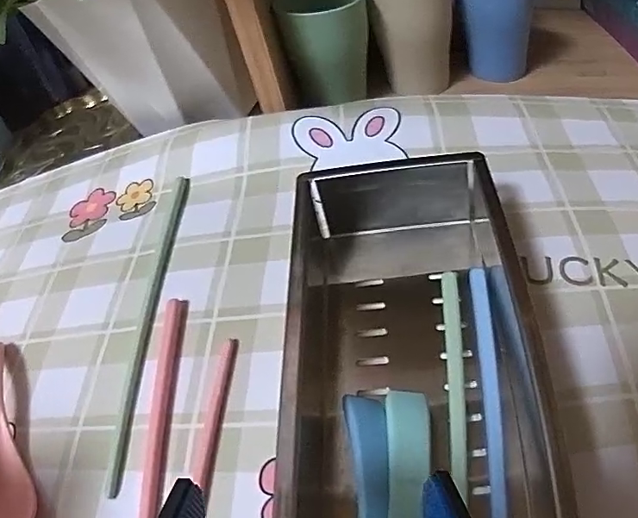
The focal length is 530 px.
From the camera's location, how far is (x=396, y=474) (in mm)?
174

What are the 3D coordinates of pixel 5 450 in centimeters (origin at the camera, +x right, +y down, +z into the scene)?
(-16.2, 9.1, 22.6)

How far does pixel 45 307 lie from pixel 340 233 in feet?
0.63

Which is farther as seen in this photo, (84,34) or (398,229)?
(84,34)

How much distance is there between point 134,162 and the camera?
15.68 inches

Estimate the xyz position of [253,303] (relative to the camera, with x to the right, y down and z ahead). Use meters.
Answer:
(-0.034, 0.023, 0.274)

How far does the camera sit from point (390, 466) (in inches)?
6.98

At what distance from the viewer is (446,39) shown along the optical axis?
0.41m

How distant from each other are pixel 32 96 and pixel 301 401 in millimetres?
621

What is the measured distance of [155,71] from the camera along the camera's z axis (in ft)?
1.26

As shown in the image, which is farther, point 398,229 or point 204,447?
point 398,229

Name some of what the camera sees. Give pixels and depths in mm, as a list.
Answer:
- green chopstick (452,378): 217 mm
- steel tray (309,482): 173 mm
- blue spoon (357,447): 186 mm

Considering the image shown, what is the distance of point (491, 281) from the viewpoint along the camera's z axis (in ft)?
0.80

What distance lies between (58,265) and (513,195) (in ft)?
0.98

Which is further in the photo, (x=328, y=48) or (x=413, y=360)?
(x=328, y=48)

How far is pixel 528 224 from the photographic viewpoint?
0.28 metres

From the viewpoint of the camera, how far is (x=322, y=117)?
1.205 feet

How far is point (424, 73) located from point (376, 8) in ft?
0.24
